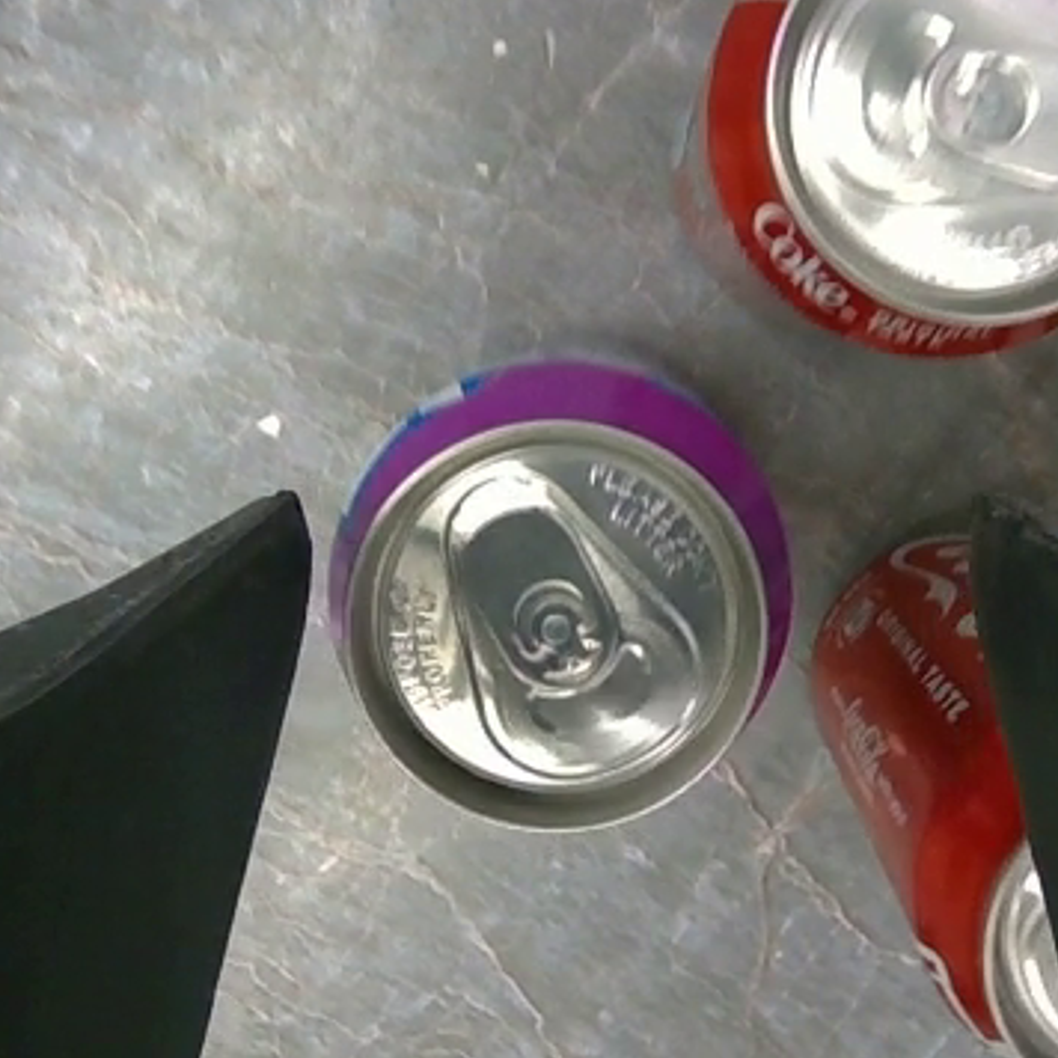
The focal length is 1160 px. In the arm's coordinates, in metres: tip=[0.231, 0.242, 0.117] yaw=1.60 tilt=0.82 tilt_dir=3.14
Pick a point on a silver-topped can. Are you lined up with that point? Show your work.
Silver-topped can: pixel (563, 578)
Where the gripper would land, going straight down: (636, 536)
Gap right in the image ≈ -0.009 m
Gap up in the image ≈ -0.005 m
Image right, in the arm's axes = (cos(yaw), sin(yaw)) = (cos(1.60), sin(1.60)) = (-0.029, 1.000)
Image up, in the arm's axes = (-sin(yaw), cos(yaw)) = (-1.000, -0.029)
Move = gap right × image right + gap up × image up = -0.009 × (-0.029, 1.000) + (-0.005) × (-1.000, -0.029) = (0.005, -0.009) m
New position = tip + move = (0.231, 0.242) + (0.005, -0.009) = (0.236, 0.233) m
Distance to move = √(0.005² + (-0.009)²) = 0.010 m
Lined up (within 0.02 m)? 0.010 < 0.02, so yes
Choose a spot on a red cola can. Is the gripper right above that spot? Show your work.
Red cola can: pixel (943, 126)
Where the gripper would land, going straight down: (636, 536)
Gap right in the image ≈ 0.038 m
Gap up in the image ≈ 0.051 m
Image right, in the arm's axes = (cos(yaw), sin(yaw)) = (cos(1.60), sin(1.60)) = (-0.029, 1.000)
Image up, in the arm's axes = (-sin(yaw), cos(yaw)) = (-1.000, -0.029)
Move = gap right × image right + gap up × image up = 0.038 × (-0.029, 1.000) + 0.051 × (-1.000, -0.029) = (-0.052, 0.037) m
New position = tip + move = (0.231, 0.242) + (-0.052, 0.037) = (0.179, 0.279) m
Distance to move = √((-0.052)² + 0.037²) = 0.064 m
Lined up (within 0.02 m)? 0.064 ≥ 0.02, so no
